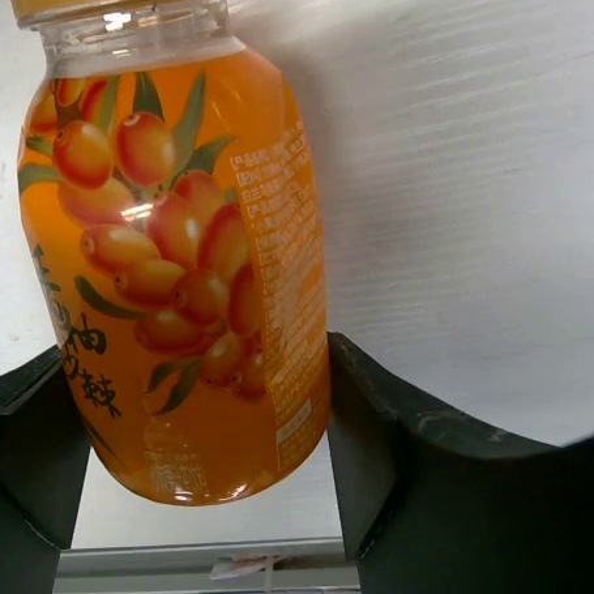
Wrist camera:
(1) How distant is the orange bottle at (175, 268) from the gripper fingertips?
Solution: ~6.7 cm
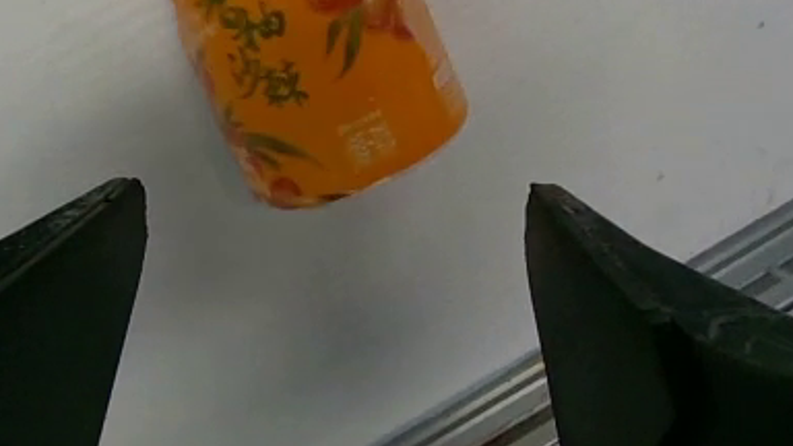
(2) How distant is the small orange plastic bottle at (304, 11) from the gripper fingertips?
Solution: ~5.0 cm
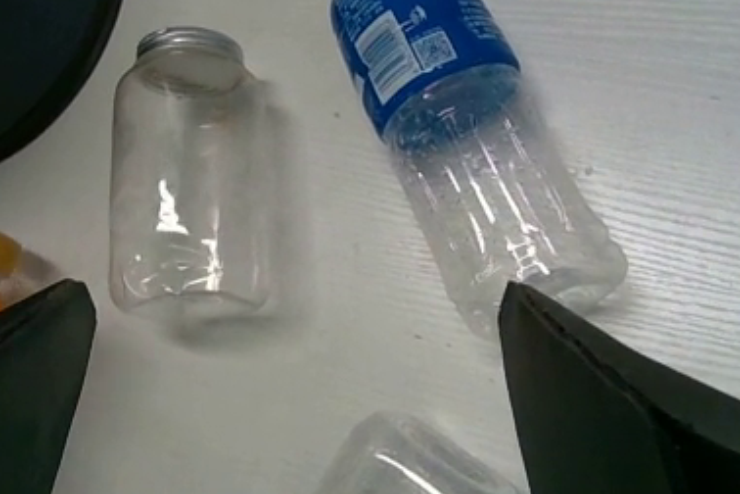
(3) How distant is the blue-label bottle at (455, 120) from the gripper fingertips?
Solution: ~16.6 cm
